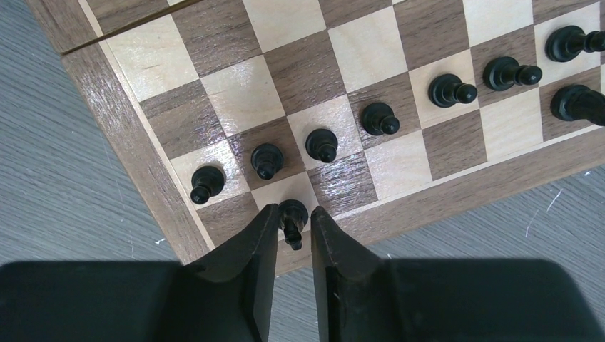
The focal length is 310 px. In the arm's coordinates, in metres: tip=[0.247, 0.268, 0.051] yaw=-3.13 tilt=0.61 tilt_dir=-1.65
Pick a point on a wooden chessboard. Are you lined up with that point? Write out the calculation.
Wooden chessboard: pixel (236, 74)
Going straight down, the gripper lands at: (292, 212)
Error right in the image ≈ -0.024 m
Error up in the image ≈ 0.063 m
Image right, in the arm's axes = (cos(yaw), sin(yaw)) = (cos(-3.13), sin(-3.13)) = (-1.000, -0.012)
Image up, in the arm's axes = (-sin(yaw), cos(yaw)) = (0.012, -1.000)
Move = error right · image right + error up · image up = -0.024 · (-1.000, -0.012) + 0.063 · (0.012, -1.000) = (0.025, -0.063) m
Target = tip + move = (0.247, 0.268) + (0.025, -0.063) = (0.272, 0.205) m
Length of the move = √(0.025² + (-0.063)²) = 0.068 m
Lined up (within 0.02 m)? 0.068 ≥ 0.02, so no
